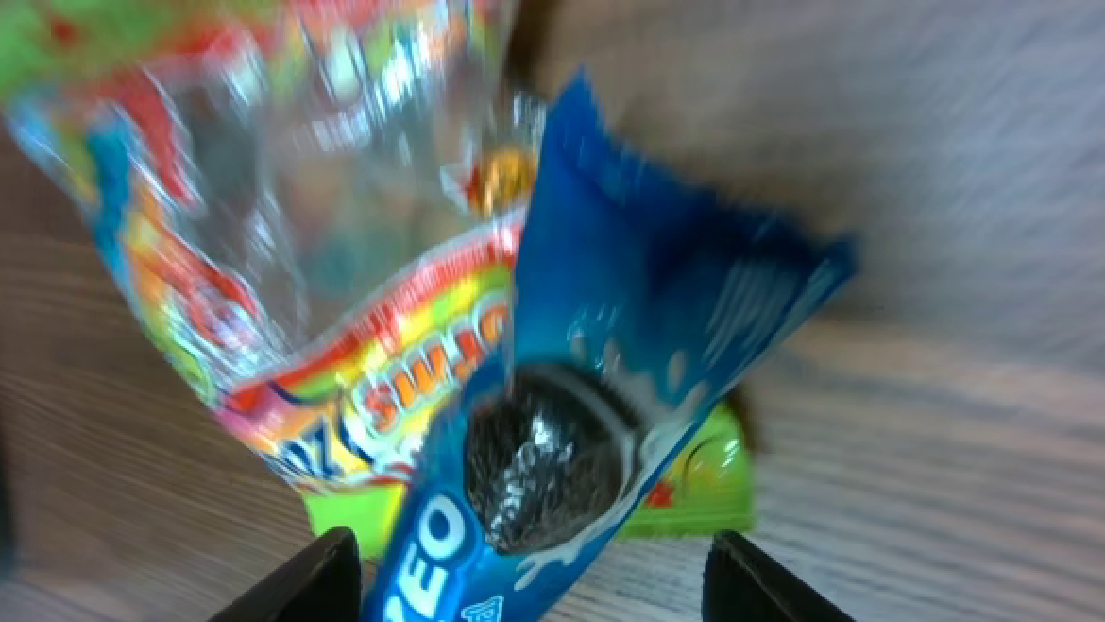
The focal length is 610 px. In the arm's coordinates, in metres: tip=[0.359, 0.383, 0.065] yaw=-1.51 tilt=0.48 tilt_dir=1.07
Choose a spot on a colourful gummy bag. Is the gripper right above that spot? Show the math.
Colourful gummy bag: pixel (325, 246)
Where the gripper would land: (578, 503)
Offset right in the picture ~ -0.059 m
Offset up in the picture ~ 0.047 m
Picture right, in the arm's axes = (cos(yaw), sin(yaw)) = (cos(-1.51), sin(-1.51)) = (0.061, -0.998)
Picture up, in the arm's axes = (-sin(yaw), cos(yaw)) = (0.998, 0.061)
Move = offset right * picture right + offset up * picture up = -0.059 * (0.061, -0.998) + 0.047 * (0.998, 0.061) = (0.043, 0.062) m
New position = tip + move = (0.359, 0.383) + (0.043, 0.062) = (0.402, 0.445) m
Length of the move = sqrt(0.043**2 + 0.062**2) = 0.075 m
Lined up (within 0.02 m)? 0.075 >= 0.02, so no
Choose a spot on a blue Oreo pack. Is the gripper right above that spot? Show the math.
Blue Oreo pack: pixel (554, 471)
Where the gripper would land: (578, 503)
Offset right in the picture ~ -0.005 m
Offset up in the picture ~ 0.006 m
Picture right, in the arm's axes = (cos(yaw), sin(yaw)) = (cos(-1.51), sin(-1.51)) = (0.061, -0.998)
Picture up, in the arm's axes = (-sin(yaw), cos(yaw)) = (0.998, 0.061)
Move = offset right * picture right + offset up * picture up = -0.005 * (0.061, -0.998) + 0.006 * (0.998, 0.061) = (0.006, 0.005) m
New position = tip + move = (0.359, 0.383) + (0.006, 0.005) = (0.365, 0.388) m
Length of the move = sqrt(0.006**2 + 0.005**2) = 0.008 m
Lined up (within 0.02 m)? 0.008 < 0.02, so yes
